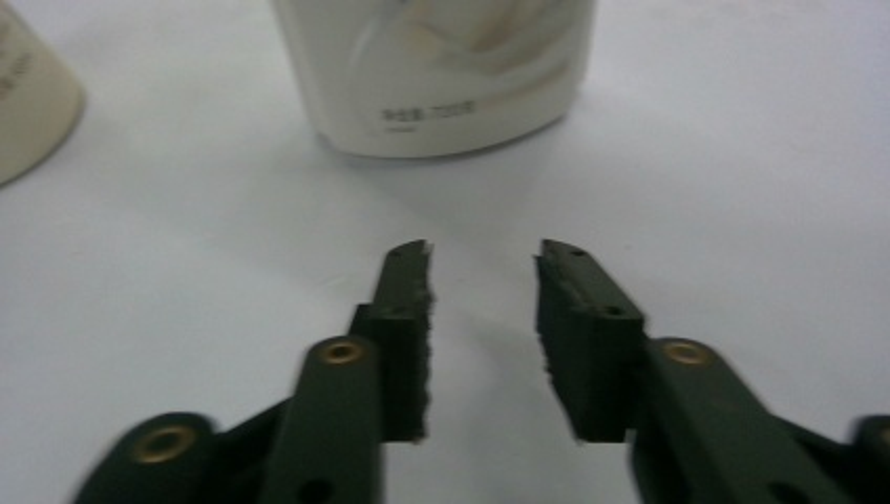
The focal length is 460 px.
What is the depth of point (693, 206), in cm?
14.8
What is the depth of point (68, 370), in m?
0.134
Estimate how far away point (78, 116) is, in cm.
18.7
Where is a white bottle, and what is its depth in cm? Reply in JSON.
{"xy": [433, 78], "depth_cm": 13.6}
